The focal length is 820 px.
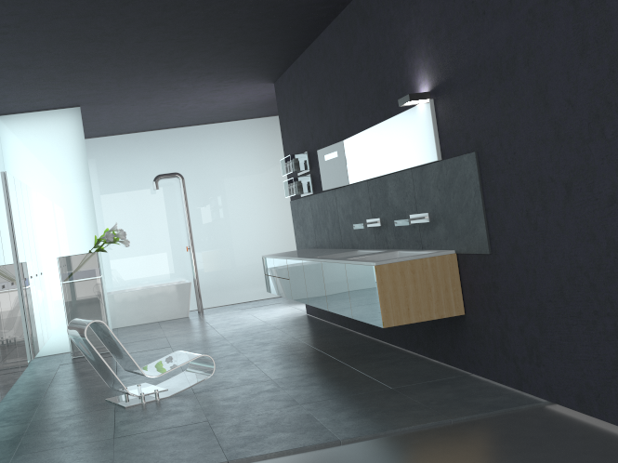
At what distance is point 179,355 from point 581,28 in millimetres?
5152

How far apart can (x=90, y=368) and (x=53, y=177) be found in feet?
11.4

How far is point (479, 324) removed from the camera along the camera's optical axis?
6.90 meters

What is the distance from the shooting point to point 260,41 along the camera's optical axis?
1018 cm

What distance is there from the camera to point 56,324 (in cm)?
1254

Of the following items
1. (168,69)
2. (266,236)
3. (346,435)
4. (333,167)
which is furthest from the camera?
(266,236)

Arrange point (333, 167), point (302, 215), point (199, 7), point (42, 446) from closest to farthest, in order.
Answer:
point (42, 446), point (199, 7), point (333, 167), point (302, 215)

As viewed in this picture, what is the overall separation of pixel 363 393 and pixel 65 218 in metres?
7.20

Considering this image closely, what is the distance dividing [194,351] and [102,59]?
12.9ft

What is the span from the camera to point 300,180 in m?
11.8

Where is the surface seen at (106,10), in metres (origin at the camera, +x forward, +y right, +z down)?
(7.83, -1.95, -2.13)

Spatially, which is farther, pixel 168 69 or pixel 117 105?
pixel 117 105

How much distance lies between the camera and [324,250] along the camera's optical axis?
35.9 ft

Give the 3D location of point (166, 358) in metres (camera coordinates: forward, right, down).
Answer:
(8.46, -1.47, 1.32)

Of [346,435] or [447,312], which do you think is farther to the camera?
[447,312]

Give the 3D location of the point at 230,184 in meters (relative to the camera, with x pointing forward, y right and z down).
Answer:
(17.05, -1.62, -0.97)

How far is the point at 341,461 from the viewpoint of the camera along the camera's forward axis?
522 cm

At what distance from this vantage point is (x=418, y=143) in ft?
24.8

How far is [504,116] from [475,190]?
2.54 ft

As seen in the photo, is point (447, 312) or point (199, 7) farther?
point (199, 7)

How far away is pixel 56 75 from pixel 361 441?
22.3 ft

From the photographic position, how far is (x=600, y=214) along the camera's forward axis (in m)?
5.01

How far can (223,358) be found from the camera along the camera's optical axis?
9945 millimetres
